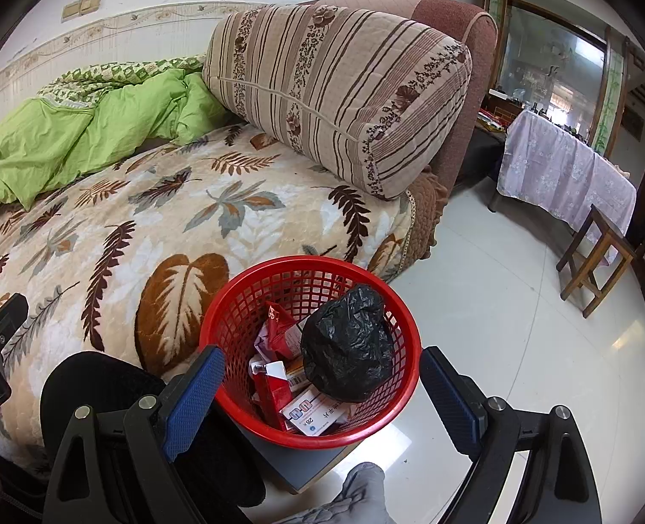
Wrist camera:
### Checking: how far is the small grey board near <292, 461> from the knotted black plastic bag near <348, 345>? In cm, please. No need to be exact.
21 cm

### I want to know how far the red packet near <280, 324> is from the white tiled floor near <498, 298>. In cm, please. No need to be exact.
97 cm

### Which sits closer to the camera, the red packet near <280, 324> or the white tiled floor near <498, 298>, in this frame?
the red packet

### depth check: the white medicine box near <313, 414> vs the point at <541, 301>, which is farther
the point at <541, 301>

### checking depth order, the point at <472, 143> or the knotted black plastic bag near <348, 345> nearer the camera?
the knotted black plastic bag near <348, 345>

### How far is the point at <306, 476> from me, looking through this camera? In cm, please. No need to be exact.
26 cm

